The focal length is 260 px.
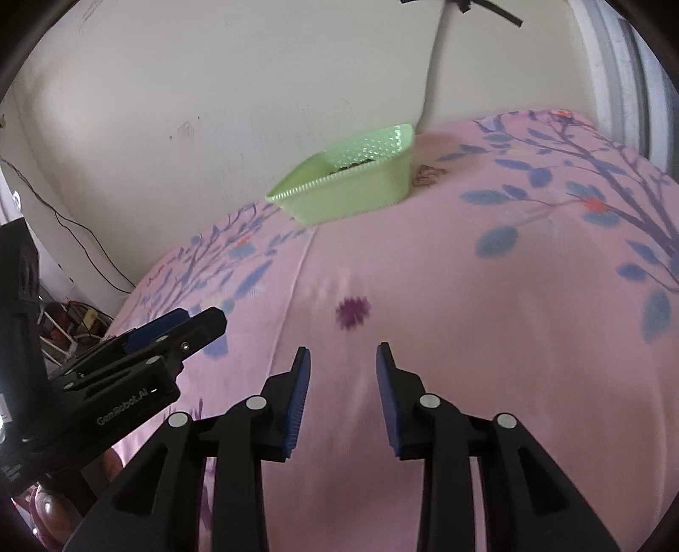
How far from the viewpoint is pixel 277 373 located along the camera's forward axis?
0.17m

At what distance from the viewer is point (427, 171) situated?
278mm

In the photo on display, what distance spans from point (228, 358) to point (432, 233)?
0.19 meters

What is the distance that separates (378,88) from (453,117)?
0.12 metres

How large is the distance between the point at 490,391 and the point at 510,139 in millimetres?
346

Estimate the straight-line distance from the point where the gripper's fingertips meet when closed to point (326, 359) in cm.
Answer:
3.1

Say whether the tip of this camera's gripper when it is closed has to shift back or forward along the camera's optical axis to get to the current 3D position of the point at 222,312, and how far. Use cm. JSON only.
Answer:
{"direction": "forward", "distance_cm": 2.0}

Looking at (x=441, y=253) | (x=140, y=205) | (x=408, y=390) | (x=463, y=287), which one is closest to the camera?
(x=408, y=390)

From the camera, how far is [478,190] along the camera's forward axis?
208 mm

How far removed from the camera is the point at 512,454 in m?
0.05

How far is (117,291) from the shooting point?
60.5 cm

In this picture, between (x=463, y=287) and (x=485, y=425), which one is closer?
(x=485, y=425)

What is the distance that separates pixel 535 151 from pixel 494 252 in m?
0.20

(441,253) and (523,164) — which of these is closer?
(441,253)

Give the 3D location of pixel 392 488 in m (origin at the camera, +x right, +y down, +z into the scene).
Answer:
(0.023, 0.089, 0.091)

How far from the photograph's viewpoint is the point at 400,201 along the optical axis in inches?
9.77

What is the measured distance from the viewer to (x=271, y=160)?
40.0 centimetres

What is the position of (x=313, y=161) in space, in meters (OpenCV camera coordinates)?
(-0.042, -0.197, 0.365)

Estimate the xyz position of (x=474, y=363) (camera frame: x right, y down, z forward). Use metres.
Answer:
(0.066, 0.037, 0.115)

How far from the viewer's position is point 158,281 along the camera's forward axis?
18.61 inches

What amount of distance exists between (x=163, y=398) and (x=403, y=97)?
0.43 meters

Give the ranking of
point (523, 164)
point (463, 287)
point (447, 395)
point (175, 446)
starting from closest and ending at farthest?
point (175, 446)
point (447, 395)
point (463, 287)
point (523, 164)

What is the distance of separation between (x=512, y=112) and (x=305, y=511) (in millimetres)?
525

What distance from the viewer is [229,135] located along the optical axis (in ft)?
1.19

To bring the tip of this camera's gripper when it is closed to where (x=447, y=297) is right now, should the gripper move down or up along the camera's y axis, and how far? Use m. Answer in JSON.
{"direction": "up", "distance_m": 0.032}

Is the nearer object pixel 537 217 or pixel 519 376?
pixel 519 376

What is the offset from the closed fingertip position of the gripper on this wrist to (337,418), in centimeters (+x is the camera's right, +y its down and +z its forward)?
(-0.3, 3.2, -0.1)
